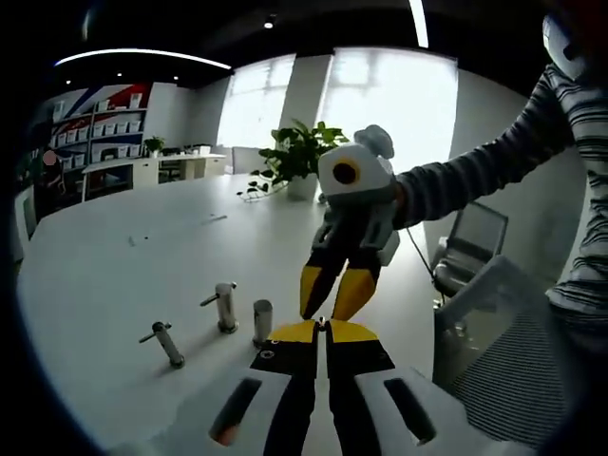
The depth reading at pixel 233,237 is 44.3 cm.
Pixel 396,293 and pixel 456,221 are 130.5 cm apart.
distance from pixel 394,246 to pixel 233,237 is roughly 37.9 cm
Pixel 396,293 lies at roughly 35.3 cm from the camera.
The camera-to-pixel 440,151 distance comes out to 202.7 cm.
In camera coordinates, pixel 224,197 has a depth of 73.4 cm.
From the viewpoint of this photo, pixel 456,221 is 127.1 cm away.
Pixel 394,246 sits 17.6 cm from the camera.
